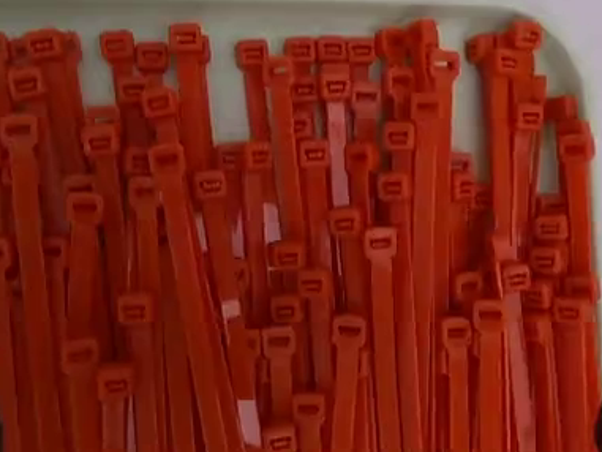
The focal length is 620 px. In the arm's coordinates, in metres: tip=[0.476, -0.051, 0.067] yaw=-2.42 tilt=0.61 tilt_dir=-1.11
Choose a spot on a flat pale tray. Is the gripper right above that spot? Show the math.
Flat pale tray: pixel (173, 2)
Going straight down, the gripper lands at: (251, 342)
Offset right in the image ≈ -0.023 m
Offset up in the image ≈ 0.096 m
Image right, in the arm's axes = (cos(yaw), sin(yaw)) = (cos(-2.42), sin(-2.42)) = (-0.751, -0.661)
Image up, in the arm's axes = (-sin(yaw), cos(yaw)) = (0.661, -0.751)
Move = offset right × image right + offset up × image up = -0.023 × (-0.751, -0.661) + 0.096 × (0.661, -0.751) = (0.081, -0.057) m
New position = tip + move = (0.476, -0.051) + (0.081, -0.057) = (0.557, -0.108) m
Distance to move = √(0.081² + (-0.057)²) = 0.099 m
Lined up (within 0.02 m)? 0.099 ≥ 0.02, so no
